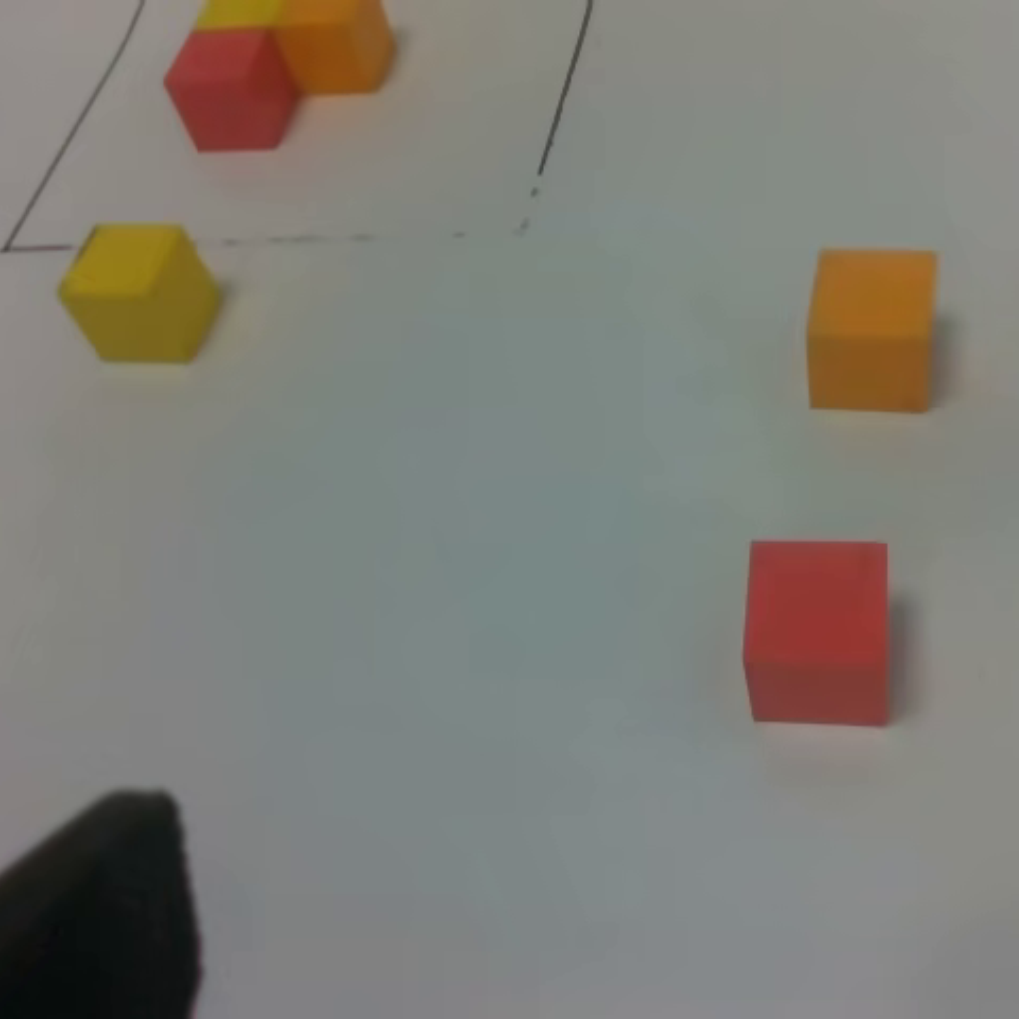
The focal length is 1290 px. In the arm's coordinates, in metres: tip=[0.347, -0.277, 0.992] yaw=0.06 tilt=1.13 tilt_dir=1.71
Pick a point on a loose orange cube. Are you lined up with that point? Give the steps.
Loose orange cube: pixel (873, 327)
Where the gripper would land if lowered vertically: below the picture
Gap right in the picture ≈ 0.065 m
Gap up in the picture ≈ 0.270 m
Picture right, in the arm's axes = (cos(yaw), sin(yaw)) = (cos(0.06), sin(0.06)) = (0.998, 0.060)
Picture up, in the arm's axes = (-sin(yaw), cos(yaw)) = (-0.060, 0.998)
Move = gap right * picture right + gap up * picture up = 0.065 * (0.998, 0.060) + 0.270 * (-0.060, 0.998) = (0.049, 0.273) m
Target = tip + move = (0.347, -0.277) + (0.049, 0.273) = (0.396, -0.004) m
Distance to move = sqrt(0.049^2 + 0.273^2) = 0.277 m
Lined up (within 0.02 m)? 0.277 >= 0.02, so no
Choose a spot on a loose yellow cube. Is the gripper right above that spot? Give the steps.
Loose yellow cube: pixel (139, 291)
Where the gripper would land if lowered vertically: below the picture
Gap right in the picture ≈ -0.204 m
Gap up in the picture ≈ 0.341 m
Picture right, in the arm's axes = (cos(yaw), sin(yaw)) = (cos(0.06), sin(0.06)) = (0.998, 0.060)
Picture up, in the arm's axes = (-sin(yaw), cos(yaw)) = (-0.060, 0.998)
Move = gap right * picture right + gap up * picture up = -0.204 * (0.998, 0.060) + 0.341 * (-0.060, 0.998) = (-0.224, 0.328) m
Target = tip + move = (0.347, -0.277) + (-0.224, 0.328) = (0.123, 0.051) m
Distance to move = sqrt((-0.224)^2 + 0.328^2) = 0.397 m
Lined up (within 0.02 m)? 0.397 >= 0.02, so no
